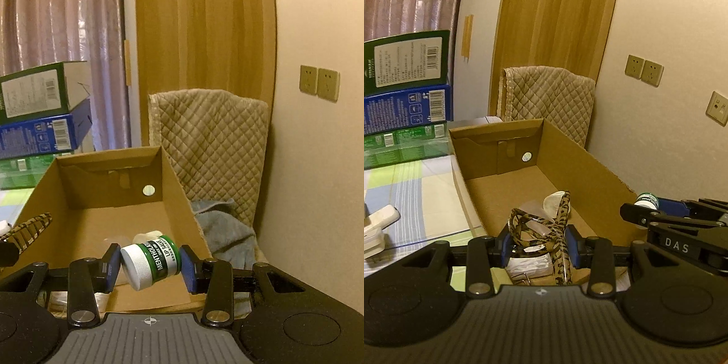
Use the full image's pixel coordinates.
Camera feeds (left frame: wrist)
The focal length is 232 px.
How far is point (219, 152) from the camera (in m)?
0.73
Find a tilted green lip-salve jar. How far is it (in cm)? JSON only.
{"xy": [150, 262], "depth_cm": 12.4}
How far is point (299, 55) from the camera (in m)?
0.53
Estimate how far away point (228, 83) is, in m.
0.68
